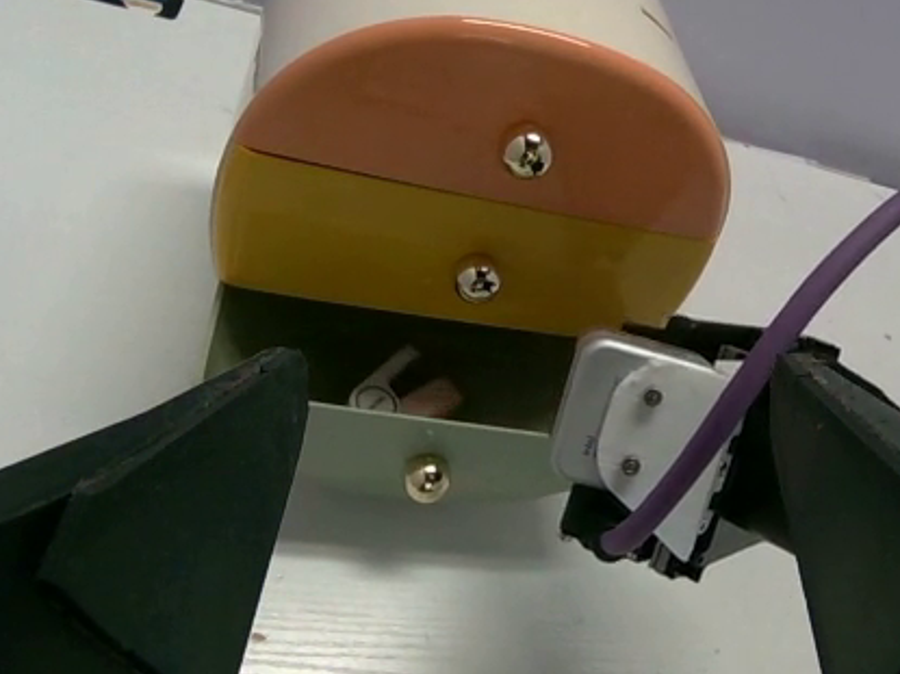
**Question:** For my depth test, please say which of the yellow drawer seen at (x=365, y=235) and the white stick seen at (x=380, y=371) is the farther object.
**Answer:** The white stick

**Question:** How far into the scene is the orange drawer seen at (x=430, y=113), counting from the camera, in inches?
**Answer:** 12.9 inches

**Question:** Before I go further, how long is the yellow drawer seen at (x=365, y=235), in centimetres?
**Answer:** 21.7 centimetres

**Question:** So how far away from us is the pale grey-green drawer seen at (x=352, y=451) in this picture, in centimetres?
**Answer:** 38.9 centimetres

